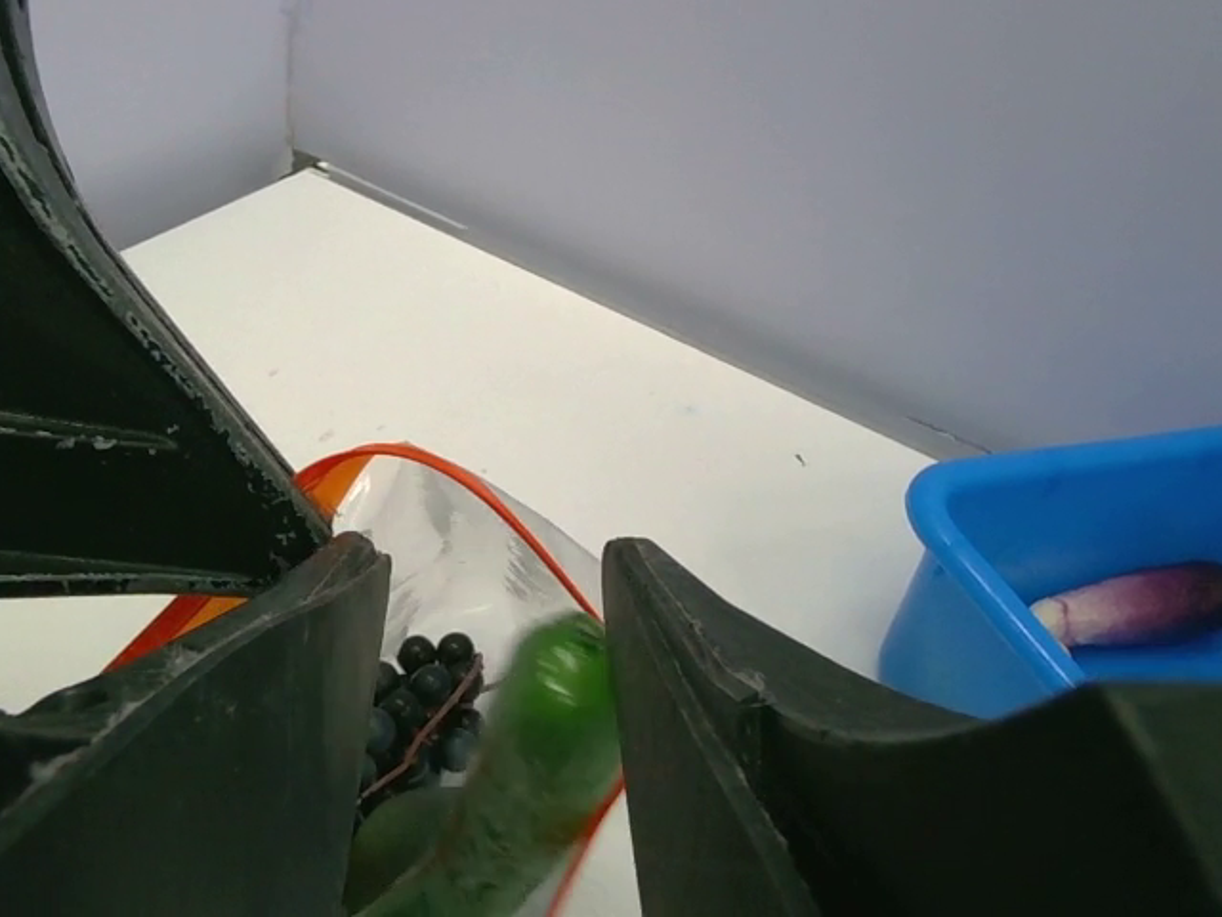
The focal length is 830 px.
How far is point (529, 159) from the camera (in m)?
0.691
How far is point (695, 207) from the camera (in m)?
0.639
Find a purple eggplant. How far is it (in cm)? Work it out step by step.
Pixel: (1167, 602)
Edge pixels: (1143, 569), (1154, 643)
Size in the image = √((1154 − 1143)² + (643 − 569)²) = 75 px
Real size ≈ 4.2 cm
Distance = focal length × real size ÷ size in the image = 830 × 4.2 ÷ 75 = 46.5 cm
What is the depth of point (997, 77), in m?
0.497
